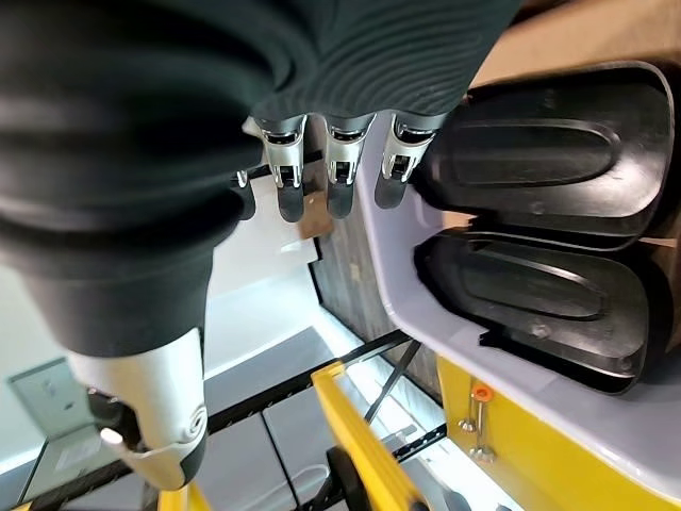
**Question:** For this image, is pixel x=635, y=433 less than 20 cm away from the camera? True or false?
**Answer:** false

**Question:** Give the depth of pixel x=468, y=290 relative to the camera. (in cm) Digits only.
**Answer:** 43

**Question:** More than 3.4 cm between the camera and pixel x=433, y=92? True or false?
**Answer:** true

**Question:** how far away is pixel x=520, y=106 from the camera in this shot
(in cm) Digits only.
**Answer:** 31

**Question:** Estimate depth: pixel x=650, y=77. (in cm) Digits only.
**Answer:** 23

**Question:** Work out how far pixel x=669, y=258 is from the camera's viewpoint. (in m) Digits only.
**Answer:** 0.26

